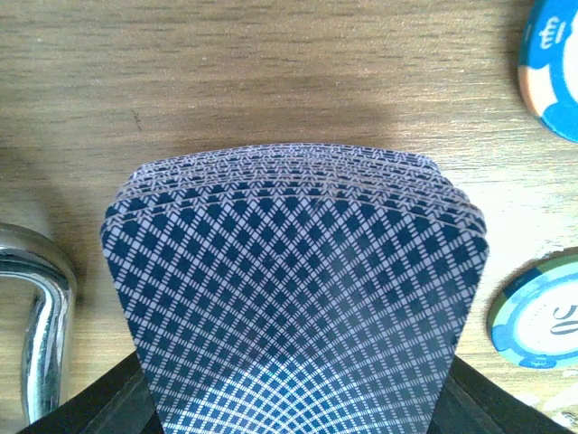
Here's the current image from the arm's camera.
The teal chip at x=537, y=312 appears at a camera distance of 94 millimeters.
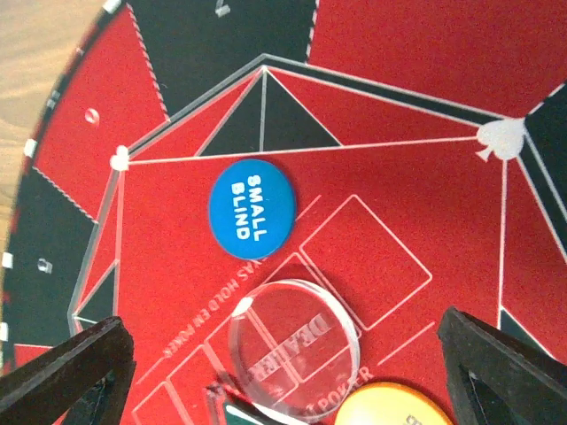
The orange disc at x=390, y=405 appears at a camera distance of 132 millimeters.
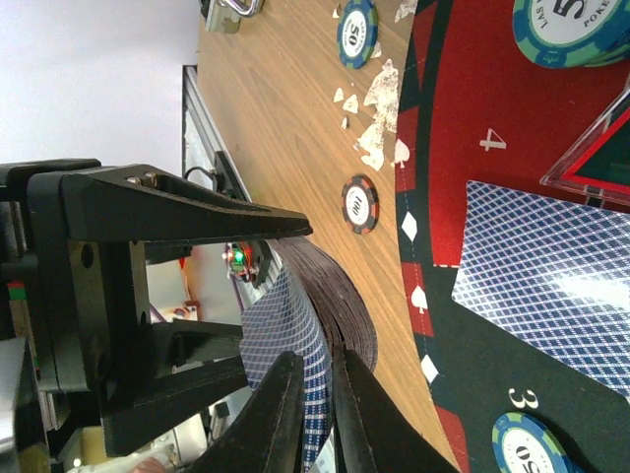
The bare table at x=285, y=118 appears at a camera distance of 344 millimeters.
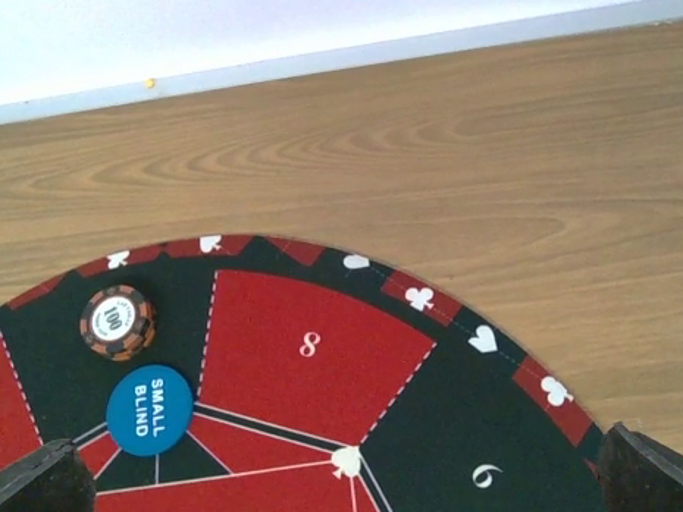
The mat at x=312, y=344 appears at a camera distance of 312 millimeters.
